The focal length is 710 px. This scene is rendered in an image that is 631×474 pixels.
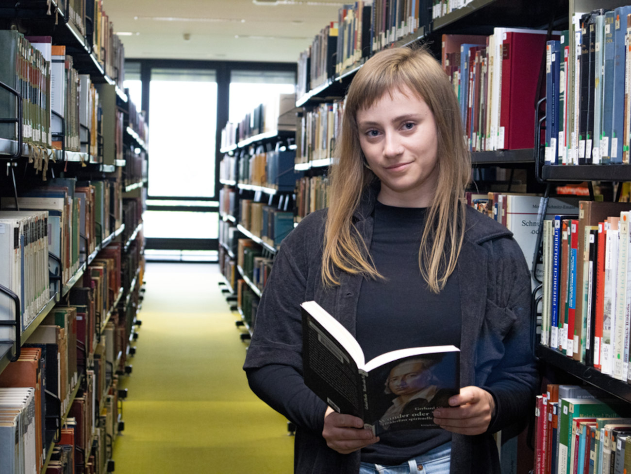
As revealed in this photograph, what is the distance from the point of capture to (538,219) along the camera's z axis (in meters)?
1.71

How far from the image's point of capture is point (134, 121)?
6699 millimetres

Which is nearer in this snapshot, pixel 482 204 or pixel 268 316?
pixel 268 316

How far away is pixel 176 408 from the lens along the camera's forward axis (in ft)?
14.5

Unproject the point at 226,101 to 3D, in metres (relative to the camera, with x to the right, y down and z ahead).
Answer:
(-1.40, -2.15, 11.19)

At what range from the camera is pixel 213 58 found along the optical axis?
10.9 metres

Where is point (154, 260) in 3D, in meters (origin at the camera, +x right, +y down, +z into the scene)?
(-2.58, 0.37, 11.32)

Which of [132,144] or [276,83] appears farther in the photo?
[276,83]

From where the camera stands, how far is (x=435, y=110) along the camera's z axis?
1.31 metres

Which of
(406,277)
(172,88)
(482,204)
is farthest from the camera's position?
(172,88)

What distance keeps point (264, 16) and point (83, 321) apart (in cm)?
567

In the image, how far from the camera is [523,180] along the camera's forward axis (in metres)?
2.18

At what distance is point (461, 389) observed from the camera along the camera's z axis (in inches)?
47.7

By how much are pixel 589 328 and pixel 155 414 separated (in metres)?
3.43

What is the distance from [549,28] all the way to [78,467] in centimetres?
221

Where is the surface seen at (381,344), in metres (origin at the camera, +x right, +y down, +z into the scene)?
(0.12, 0.20, 1.28)

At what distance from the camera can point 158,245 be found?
11.3 metres

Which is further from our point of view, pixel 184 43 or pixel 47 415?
pixel 184 43

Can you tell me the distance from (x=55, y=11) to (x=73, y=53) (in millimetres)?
1163

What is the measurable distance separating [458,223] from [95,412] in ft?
7.75

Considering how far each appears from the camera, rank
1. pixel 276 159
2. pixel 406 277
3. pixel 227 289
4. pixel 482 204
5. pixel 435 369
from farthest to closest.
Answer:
pixel 227 289 → pixel 276 159 → pixel 482 204 → pixel 406 277 → pixel 435 369

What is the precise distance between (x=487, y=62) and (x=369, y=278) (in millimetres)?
798

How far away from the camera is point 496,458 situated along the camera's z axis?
138 cm
